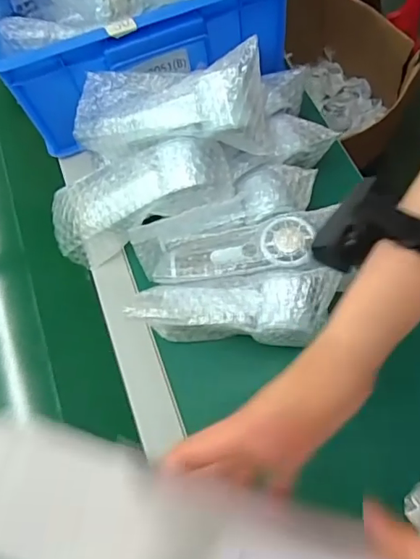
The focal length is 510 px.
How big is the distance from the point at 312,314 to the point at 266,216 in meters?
0.116

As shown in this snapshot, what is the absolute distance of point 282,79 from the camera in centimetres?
57.5

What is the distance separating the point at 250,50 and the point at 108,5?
23.3 cm

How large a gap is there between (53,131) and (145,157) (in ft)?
0.514

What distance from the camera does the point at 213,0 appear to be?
526 mm

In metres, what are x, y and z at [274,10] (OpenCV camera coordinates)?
(0.078, -0.322, 0.566)

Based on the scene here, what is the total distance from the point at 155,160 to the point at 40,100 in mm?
167

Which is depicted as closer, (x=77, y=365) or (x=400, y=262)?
(x=400, y=262)

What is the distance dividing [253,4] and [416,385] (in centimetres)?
46.6

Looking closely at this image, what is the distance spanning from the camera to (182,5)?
516mm

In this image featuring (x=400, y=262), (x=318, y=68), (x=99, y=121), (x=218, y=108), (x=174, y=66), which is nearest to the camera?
(x=400, y=262)

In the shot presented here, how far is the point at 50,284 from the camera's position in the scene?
2.737 feet

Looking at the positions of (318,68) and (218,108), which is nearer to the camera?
(218,108)

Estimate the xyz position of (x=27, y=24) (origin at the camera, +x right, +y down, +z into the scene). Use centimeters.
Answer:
(-20.0, -28.7, 55.8)

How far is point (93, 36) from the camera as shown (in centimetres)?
51.9

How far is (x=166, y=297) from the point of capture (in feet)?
1.626

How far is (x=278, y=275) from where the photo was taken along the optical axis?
0.502 meters

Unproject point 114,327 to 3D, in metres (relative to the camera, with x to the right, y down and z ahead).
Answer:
(-0.100, 0.047, 0.572)

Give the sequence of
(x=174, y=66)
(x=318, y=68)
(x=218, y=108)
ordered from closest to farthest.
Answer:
(x=218, y=108), (x=174, y=66), (x=318, y=68)

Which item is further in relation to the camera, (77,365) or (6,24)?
(77,365)

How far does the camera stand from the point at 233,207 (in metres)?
0.530

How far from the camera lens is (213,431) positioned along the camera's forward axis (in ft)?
0.904

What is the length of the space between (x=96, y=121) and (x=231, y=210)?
0.566 feet
